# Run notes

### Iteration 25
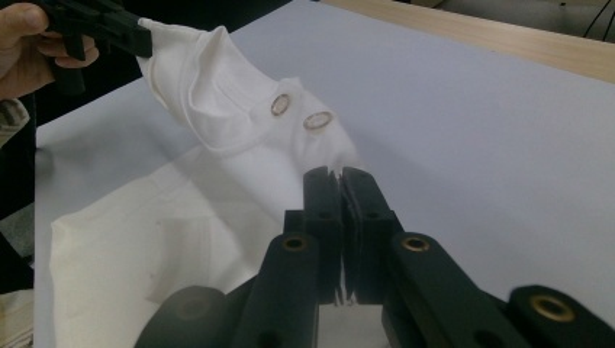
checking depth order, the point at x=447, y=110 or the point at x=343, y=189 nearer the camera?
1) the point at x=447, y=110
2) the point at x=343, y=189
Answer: 2
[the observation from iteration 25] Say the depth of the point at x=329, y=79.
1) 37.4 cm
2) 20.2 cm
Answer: 1
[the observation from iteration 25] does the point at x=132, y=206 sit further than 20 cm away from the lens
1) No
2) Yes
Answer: 2

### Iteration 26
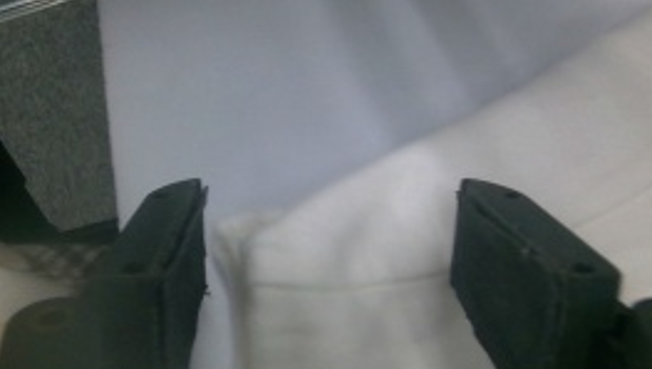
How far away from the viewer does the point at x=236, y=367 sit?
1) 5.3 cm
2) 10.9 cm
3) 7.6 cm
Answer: 2
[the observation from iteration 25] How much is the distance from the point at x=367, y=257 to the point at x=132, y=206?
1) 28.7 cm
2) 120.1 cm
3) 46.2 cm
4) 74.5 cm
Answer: 1
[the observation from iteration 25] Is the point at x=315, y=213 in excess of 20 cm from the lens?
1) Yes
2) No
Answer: 2
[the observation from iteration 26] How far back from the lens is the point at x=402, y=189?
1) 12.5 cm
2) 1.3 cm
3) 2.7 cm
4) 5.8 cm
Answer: 1
